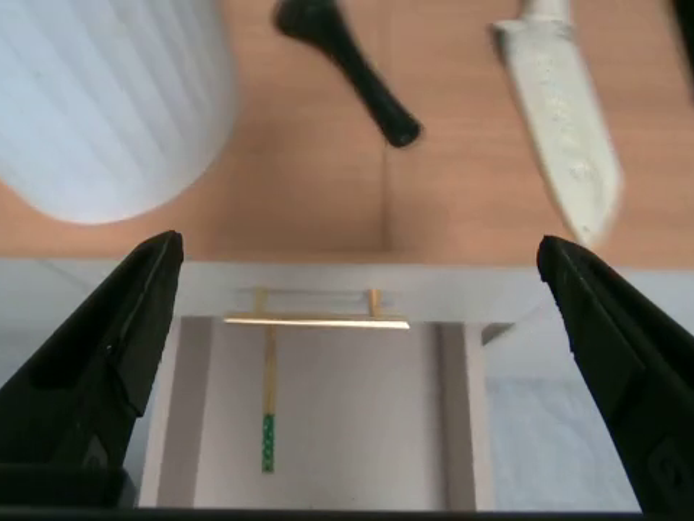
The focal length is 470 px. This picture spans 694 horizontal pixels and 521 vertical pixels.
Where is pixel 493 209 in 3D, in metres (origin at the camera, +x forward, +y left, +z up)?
(0.291, -0.088, 0.031)

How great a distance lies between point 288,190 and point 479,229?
0.388 ft

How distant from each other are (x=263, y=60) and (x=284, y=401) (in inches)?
17.69

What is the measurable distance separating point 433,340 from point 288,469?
0.826 feet

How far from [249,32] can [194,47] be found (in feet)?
0.33

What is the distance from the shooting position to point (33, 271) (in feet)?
1.03

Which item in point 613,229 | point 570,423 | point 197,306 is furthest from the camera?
point 570,423

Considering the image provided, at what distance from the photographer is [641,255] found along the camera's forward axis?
29.0 centimetres

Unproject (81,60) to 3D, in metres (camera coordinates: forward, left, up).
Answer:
(0.181, 0.104, 0.079)

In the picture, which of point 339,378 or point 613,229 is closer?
point 613,229

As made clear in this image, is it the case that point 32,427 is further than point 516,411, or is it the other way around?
point 516,411

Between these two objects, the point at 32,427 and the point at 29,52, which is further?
the point at 29,52

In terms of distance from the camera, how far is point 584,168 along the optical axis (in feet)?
0.96

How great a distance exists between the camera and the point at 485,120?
1.026 feet

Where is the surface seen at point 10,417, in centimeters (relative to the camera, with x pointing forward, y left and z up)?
(6.7, 4.9, -2.3)

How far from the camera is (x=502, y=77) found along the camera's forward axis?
0.32m

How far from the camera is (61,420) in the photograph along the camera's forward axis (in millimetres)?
68

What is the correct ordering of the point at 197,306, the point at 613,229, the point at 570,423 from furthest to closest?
1. the point at 570,423
2. the point at 197,306
3. the point at 613,229

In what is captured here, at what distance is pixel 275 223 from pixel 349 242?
0.05 metres

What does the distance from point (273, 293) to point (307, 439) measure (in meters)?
0.34

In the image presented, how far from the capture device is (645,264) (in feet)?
0.95

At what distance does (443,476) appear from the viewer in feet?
1.93

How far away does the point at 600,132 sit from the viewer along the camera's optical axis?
29.8 cm
